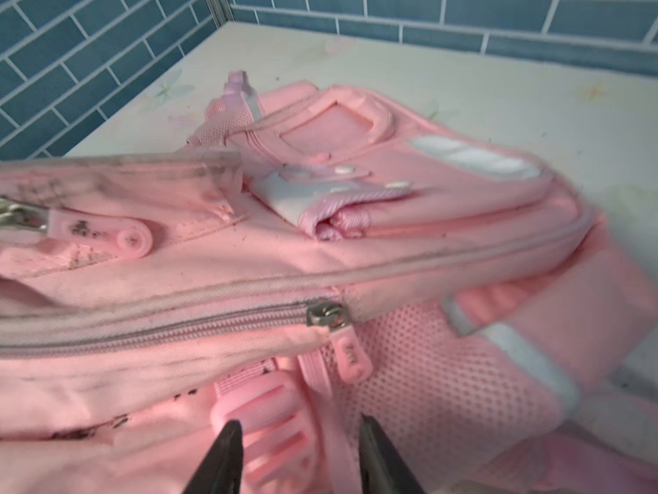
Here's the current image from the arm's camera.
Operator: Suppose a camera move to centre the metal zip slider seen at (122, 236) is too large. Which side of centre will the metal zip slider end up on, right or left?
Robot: right
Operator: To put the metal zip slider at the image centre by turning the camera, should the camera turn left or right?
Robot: left
